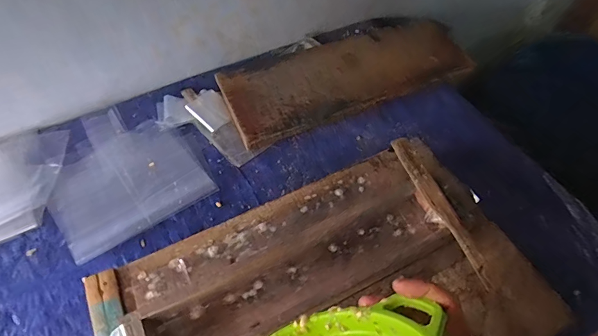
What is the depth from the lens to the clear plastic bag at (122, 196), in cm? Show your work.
Opposite edges: (49, 211), (183, 138)
Actual span parallel to the image plane ≈ 25.7 cm
Span in the image = sqrt((183 - 49)^2 + (211 - 138)^2) = 153 px
Focal length ≈ 390 px
Depth = focal length * actual span / span in the image = 390 * 25.7 / 153 = 65.5 cm
